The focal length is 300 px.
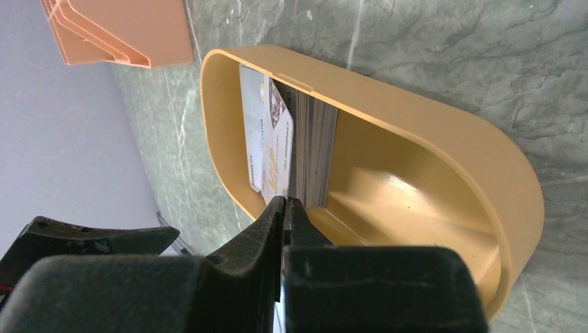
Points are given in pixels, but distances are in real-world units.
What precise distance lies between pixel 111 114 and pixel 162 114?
0.332 meters

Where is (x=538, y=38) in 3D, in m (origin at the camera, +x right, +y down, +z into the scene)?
(0.074, -0.039, 0.092)

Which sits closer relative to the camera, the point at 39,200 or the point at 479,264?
the point at 479,264

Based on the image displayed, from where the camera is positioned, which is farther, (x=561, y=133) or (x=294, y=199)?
(x=294, y=199)

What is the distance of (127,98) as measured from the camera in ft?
2.061

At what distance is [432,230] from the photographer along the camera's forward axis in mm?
141

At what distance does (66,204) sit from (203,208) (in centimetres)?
44.0

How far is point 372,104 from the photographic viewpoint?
0.106 metres

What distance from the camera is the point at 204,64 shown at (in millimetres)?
179

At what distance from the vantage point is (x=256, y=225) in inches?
3.98

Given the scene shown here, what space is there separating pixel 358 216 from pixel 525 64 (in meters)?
0.110

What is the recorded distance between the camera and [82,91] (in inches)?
25.64

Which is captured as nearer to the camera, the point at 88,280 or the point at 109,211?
the point at 88,280

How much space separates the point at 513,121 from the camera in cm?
10.4

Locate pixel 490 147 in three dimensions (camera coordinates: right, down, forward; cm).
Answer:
(6.0, -0.6, 9.4)

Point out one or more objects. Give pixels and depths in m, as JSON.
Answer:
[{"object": "top credit card", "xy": [269, 142], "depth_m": 0.167}]

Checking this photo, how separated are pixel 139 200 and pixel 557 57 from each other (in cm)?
83.6

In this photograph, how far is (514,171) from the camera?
9.3 centimetres
